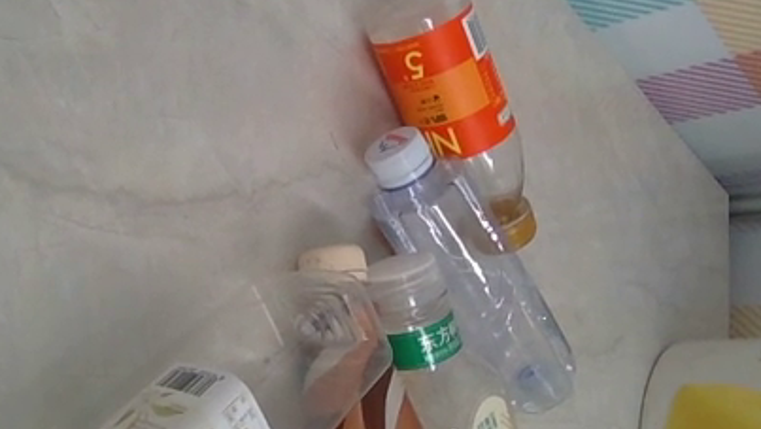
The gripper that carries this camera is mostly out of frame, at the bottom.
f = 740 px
(1) Is the orange-labelled bottle at pixel x=452, y=87 located on the left relative to the gripper in this image? Reply YES or NO.
Solution: NO
(2) Lateral offset direction of the blue cap at pixel x=401, y=157 relative to the TCP: left or right?
Solution: Right
(3) Robot self-check: advance 0.54 meters in gripper direction; still short of the blue cap at pixel x=401, y=157? Reply YES or NO.
Solution: NO
(4) Determine if the end effector, advanced 0.64 meters along its pointing direction, would still be short of the orange-labelled bottle at pixel x=452, y=87. Reply YES or NO.
Solution: NO
